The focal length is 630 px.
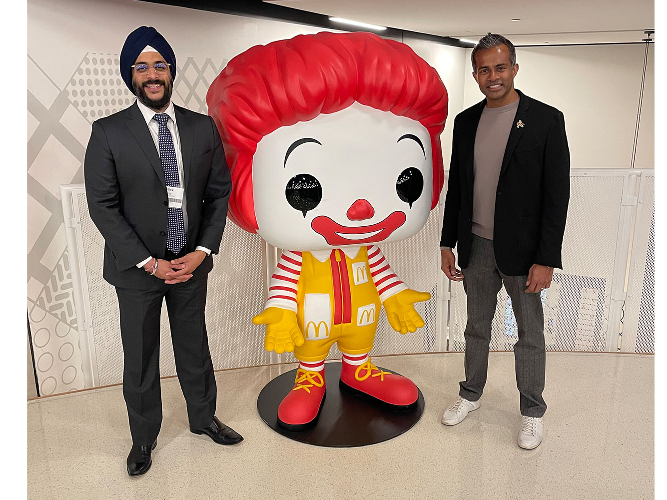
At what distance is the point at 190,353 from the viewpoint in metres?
2.57

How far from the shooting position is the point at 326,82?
2319mm

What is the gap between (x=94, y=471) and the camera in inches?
98.3

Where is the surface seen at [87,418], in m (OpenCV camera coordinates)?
(-1.14, 0.78, 2.92)

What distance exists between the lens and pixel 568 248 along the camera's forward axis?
3.50 metres

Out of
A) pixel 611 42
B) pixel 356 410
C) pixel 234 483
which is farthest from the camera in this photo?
pixel 611 42

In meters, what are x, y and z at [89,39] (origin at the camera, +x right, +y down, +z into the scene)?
(-1.09, -0.94, 2.81)

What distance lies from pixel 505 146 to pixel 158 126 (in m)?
1.33

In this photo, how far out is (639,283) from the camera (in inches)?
138

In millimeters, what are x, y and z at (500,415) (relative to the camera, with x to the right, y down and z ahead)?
(786, 779, 2937)

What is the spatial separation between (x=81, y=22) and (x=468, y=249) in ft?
6.45

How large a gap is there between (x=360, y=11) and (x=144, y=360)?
1.96 metres

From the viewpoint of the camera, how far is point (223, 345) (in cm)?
344

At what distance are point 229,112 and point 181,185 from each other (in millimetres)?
350

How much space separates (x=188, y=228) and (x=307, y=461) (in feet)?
3.48

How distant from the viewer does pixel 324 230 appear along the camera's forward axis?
8.21 ft

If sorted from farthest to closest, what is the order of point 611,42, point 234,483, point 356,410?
1. point 611,42
2. point 356,410
3. point 234,483

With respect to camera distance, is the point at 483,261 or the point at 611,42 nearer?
the point at 483,261

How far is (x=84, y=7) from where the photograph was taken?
9.07ft

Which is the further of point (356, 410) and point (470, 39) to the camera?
point (470, 39)

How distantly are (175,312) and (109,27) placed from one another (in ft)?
4.47

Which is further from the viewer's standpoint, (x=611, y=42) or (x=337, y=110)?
(x=611, y=42)

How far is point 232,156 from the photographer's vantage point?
255cm
